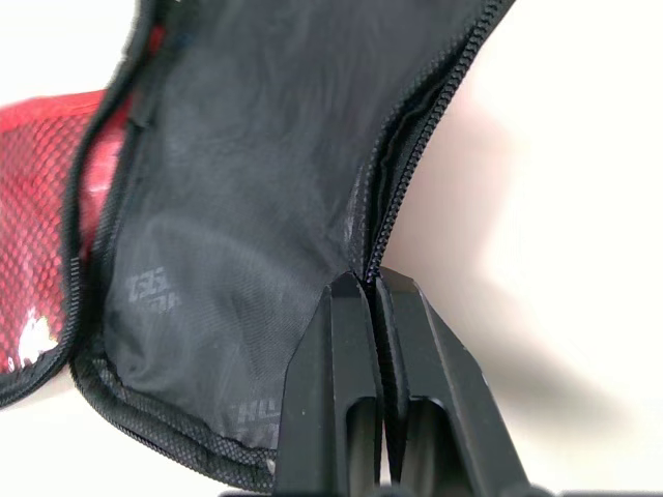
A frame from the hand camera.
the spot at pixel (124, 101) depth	16.6 cm
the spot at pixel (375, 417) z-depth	6.2 cm
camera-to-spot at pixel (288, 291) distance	11.5 cm
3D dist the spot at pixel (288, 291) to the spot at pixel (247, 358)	2.3 cm
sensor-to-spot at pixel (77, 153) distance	16.2 cm
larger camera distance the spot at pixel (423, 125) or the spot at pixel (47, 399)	The spot at pixel (47, 399)
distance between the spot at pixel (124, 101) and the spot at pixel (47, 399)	12.3 cm
